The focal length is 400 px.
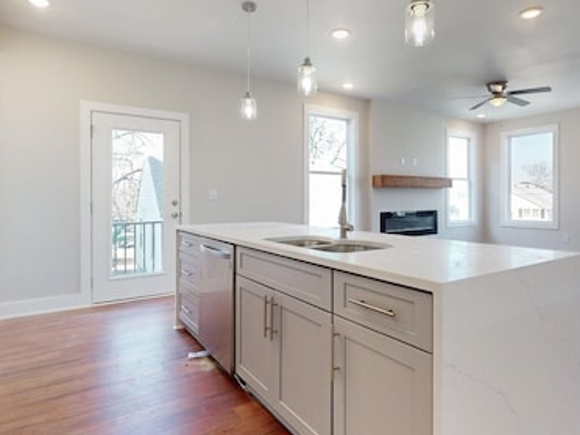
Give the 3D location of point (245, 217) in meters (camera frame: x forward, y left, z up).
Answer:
(5.07, 0.54, 0.01)

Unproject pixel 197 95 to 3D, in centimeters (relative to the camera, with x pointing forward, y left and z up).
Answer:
(464, 106, 141)

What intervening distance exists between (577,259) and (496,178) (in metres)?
7.03

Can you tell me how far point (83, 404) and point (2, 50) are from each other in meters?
3.22

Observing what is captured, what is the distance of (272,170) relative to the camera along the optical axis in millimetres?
5219

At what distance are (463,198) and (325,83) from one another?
4.20 m

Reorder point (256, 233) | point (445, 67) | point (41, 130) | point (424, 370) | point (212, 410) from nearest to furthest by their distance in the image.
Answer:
point (424, 370)
point (212, 410)
point (256, 233)
point (41, 130)
point (445, 67)

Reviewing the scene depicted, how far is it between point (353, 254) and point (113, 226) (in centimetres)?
334

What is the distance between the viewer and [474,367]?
46.5 inches

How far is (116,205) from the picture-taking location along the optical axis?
4.26 metres

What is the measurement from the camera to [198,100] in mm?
4647

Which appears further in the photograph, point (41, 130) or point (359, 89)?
point (359, 89)

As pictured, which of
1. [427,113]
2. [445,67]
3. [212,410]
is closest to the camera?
[212,410]

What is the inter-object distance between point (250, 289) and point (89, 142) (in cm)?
286

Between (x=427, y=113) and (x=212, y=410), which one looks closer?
(x=212, y=410)

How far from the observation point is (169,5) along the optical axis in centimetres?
319

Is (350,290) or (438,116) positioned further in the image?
(438,116)

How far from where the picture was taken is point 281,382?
1.89m

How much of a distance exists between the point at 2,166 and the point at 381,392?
388 cm

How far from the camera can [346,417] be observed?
58.0 inches

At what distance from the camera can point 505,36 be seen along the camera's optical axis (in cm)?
366

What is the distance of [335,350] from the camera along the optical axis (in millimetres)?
1504

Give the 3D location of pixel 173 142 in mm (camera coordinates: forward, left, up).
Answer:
(4493, 1274, 839)
